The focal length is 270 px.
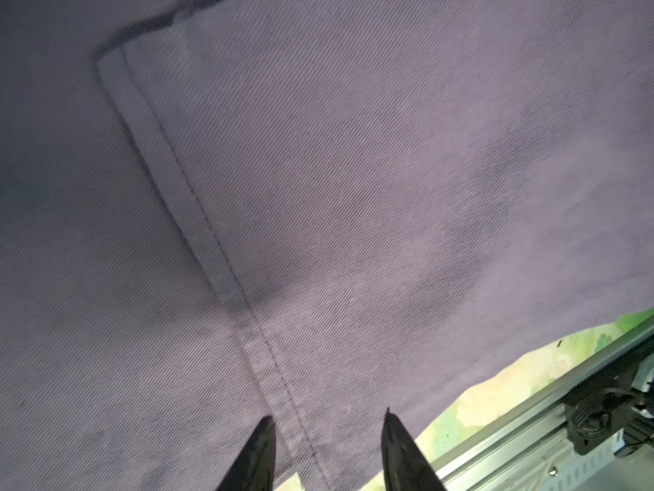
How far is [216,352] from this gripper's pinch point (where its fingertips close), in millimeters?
82

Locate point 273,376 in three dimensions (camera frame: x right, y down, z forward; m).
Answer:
(-0.030, 0.069, 0.151)

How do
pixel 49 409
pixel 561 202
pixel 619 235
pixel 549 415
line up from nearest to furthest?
pixel 49 409 → pixel 561 202 → pixel 619 235 → pixel 549 415

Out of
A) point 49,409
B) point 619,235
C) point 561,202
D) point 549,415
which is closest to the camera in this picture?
point 49,409

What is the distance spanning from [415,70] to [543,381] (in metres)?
0.269

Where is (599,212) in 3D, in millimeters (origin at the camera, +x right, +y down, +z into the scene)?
(196, -22, 196)

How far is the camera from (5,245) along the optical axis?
115 millimetres

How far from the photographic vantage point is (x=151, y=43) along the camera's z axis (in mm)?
116

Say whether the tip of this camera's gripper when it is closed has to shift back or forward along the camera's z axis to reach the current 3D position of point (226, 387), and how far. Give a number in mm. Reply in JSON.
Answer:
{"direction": "forward", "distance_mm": 58}

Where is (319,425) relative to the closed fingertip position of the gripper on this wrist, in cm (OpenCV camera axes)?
(-0.5, 4.9, 7.5)

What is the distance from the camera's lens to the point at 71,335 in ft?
0.415

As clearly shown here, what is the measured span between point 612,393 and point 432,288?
253 mm

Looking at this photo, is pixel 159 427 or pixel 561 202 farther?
pixel 561 202

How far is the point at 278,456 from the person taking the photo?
6.42 inches

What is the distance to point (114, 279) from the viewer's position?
12.9cm

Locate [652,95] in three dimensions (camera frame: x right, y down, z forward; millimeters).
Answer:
(221, -95, 190)

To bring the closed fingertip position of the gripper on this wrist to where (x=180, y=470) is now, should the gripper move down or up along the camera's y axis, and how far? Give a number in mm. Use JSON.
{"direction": "down", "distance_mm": 62}

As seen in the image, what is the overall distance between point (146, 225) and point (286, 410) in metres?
0.118

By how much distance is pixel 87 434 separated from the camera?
0.443 ft

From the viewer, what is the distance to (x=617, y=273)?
22.4cm

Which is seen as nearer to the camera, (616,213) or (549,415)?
(616,213)

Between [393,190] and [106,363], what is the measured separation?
0.167m

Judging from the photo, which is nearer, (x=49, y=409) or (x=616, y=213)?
(x=49, y=409)

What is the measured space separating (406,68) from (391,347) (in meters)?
0.144

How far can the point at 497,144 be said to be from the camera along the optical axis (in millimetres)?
164

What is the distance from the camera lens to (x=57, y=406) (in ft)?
0.427

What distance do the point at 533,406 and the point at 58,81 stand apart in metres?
0.380
